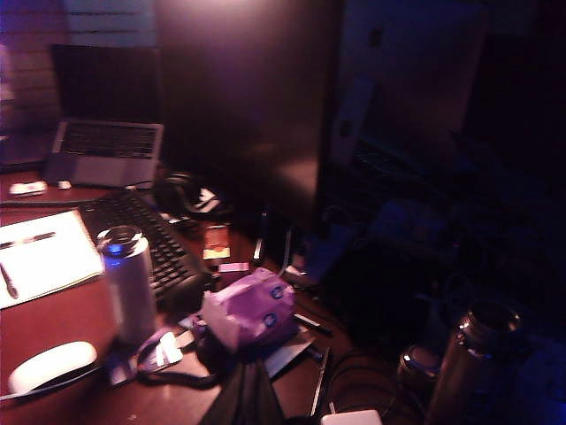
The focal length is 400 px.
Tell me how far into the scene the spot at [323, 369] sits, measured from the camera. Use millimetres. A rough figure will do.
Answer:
642
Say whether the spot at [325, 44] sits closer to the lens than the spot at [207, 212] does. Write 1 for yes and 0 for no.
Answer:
1
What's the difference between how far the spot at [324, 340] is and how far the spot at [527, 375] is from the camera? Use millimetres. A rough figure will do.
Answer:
157
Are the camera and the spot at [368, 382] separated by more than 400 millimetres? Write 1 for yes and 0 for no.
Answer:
1
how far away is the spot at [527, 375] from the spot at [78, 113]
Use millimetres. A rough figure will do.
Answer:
1304
